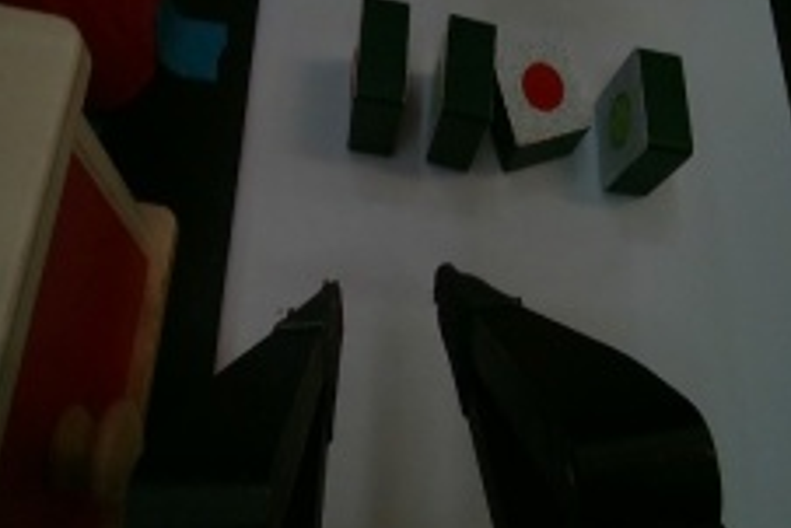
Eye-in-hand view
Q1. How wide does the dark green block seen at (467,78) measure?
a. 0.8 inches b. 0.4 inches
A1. a

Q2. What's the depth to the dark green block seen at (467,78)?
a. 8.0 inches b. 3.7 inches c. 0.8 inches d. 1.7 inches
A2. a

